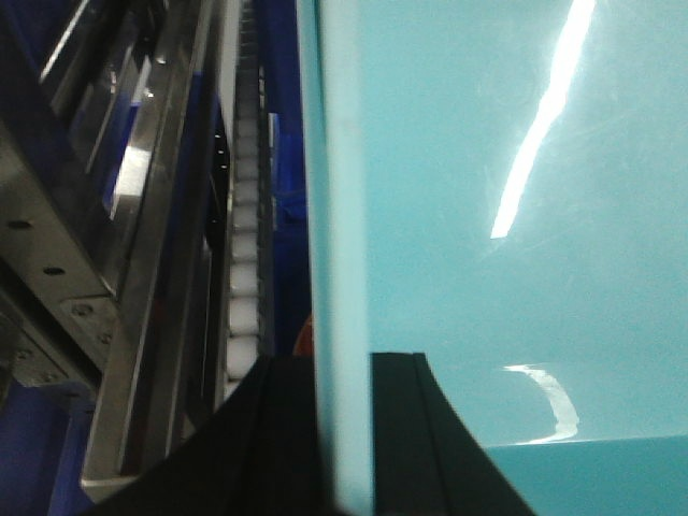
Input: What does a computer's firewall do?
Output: Filters network traffic
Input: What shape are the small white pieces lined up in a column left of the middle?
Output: They look like short, rounded cylinders.
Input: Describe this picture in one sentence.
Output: A smooth, shiny pale teal surface fills the right side, with metal rails and a column of small white pieces on the left and a dark shape at the bottom.
Input: the depth at the spot at pixel column 245, row 270? Use cm.
Output: Depth: 45.1 centimeters.
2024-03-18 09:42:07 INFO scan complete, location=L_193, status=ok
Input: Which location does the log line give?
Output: L_193
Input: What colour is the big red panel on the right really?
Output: Teal
Input: From the camera's viewpoint, is the pale teal panel at pixel column 505, row 247 closer in than point column 326, row 227? Answer yes or no.
Output: No
Input: how far away is point column 467, row 240 from the camera in this shot
Use cm.
Output: 20.8 centimeters.
